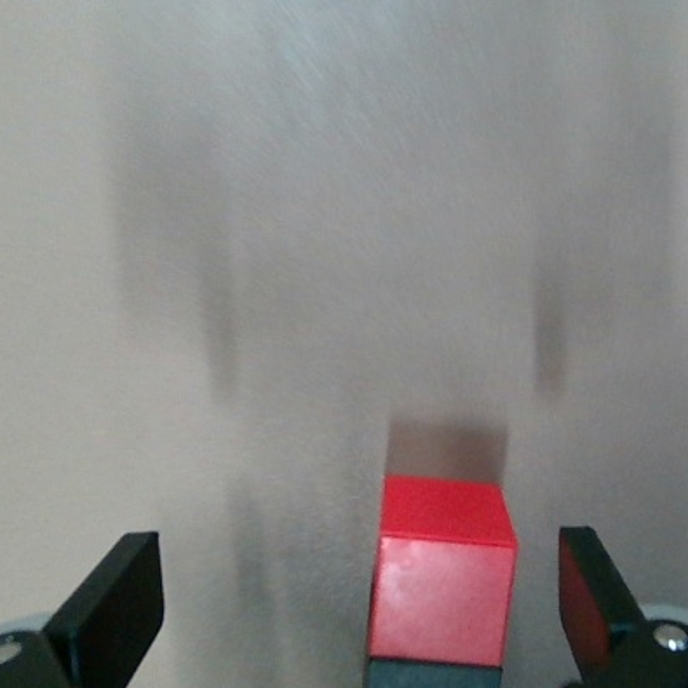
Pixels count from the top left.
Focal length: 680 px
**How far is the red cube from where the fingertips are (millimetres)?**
The red cube is 23 mm away.

